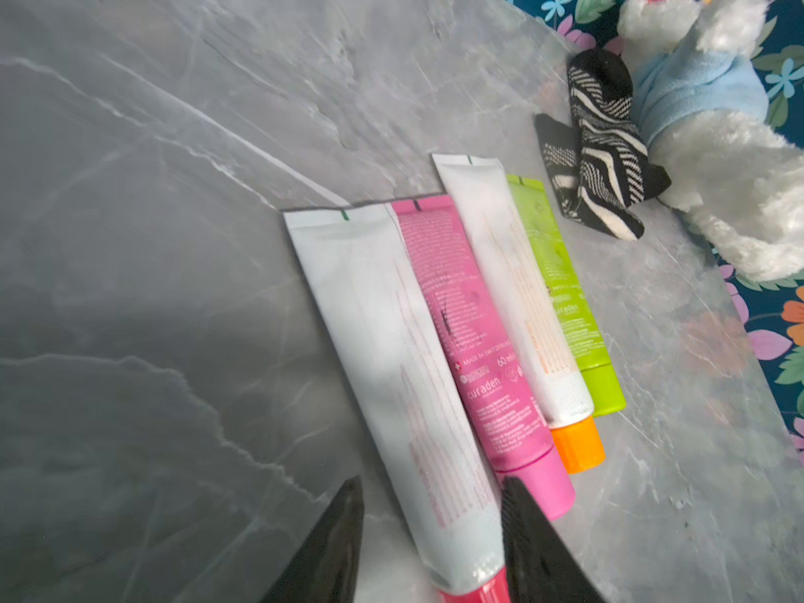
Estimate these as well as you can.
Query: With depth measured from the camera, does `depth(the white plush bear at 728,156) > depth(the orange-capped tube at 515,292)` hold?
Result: yes
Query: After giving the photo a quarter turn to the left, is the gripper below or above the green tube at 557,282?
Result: below
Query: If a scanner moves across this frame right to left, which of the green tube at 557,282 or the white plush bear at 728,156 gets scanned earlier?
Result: the white plush bear
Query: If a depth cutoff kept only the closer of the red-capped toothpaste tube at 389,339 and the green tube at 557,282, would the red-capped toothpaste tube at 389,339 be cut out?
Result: no
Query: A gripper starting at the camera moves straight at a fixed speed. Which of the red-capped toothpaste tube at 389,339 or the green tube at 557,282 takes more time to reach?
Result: the green tube
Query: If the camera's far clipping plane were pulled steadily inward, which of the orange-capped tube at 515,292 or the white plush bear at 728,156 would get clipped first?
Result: the white plush bear
